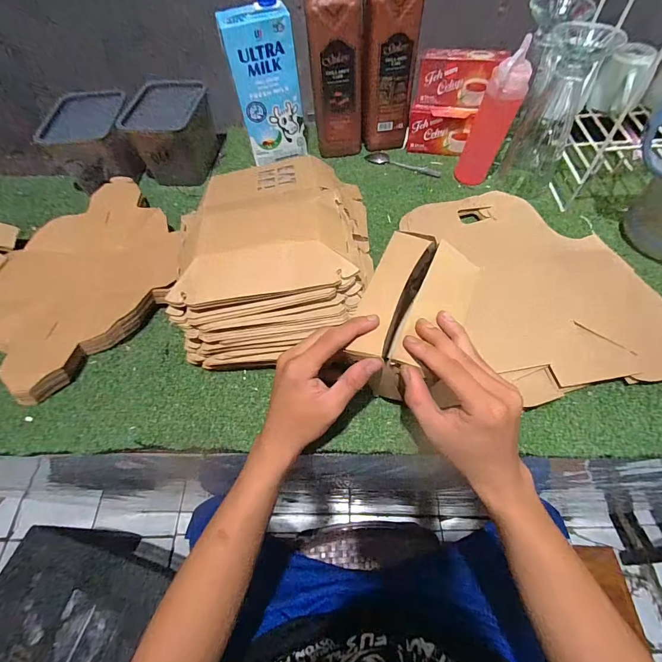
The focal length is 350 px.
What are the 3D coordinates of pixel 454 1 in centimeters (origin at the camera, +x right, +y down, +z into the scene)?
(21.9, -58.6, 62.2)

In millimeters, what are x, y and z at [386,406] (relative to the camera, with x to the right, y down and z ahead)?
(59, 79, 369)

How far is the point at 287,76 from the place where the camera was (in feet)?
1.690

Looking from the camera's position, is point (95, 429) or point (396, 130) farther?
point (396, 130)

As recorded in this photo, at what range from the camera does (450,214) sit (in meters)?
0.494

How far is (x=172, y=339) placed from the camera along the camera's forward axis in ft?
1.414

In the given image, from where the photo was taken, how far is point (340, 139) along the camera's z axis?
586mm

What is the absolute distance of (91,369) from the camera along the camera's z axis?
16.52 inches

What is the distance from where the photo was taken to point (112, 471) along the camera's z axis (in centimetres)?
130.6

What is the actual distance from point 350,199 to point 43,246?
17.88 inches

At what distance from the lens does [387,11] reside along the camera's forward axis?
45.7 cm

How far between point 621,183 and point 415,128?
33.1cm

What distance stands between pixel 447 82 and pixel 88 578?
123.1 cm

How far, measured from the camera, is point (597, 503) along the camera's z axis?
1.163m

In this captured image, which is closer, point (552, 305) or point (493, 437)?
point (493, 437)

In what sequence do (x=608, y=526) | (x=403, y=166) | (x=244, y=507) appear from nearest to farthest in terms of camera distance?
(x=244, y=507) < (x=403, y=166) < (x=608, y=526)

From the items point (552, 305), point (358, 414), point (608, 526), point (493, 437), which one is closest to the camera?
point (493, 437)

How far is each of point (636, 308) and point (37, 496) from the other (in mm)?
1818

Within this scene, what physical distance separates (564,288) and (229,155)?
0.579 m

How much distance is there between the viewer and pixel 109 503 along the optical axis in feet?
4.280

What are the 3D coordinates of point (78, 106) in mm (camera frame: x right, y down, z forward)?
(-404, -359, 559)

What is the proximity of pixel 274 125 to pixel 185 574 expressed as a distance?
601mm

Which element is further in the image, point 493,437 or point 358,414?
point 358,414
